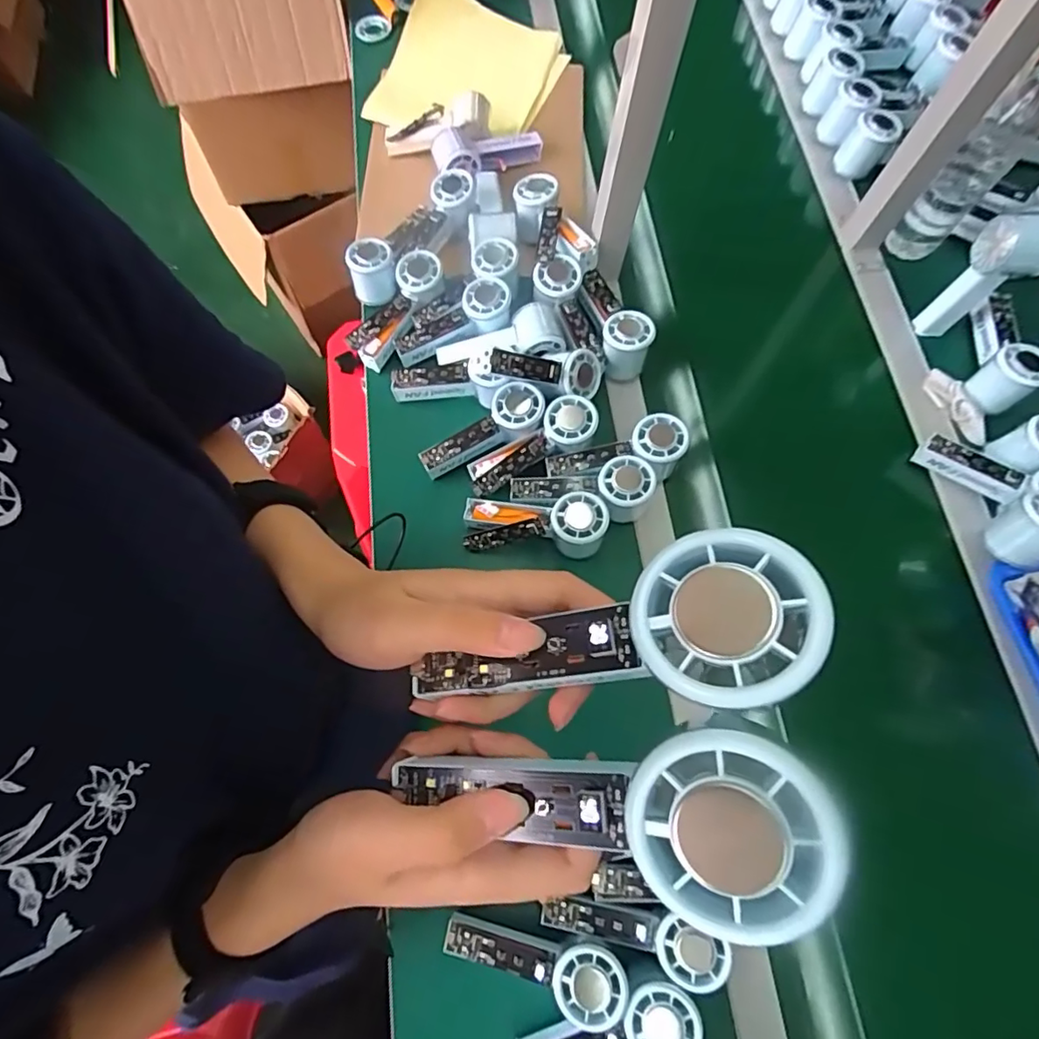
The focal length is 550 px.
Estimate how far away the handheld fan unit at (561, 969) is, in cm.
47.4
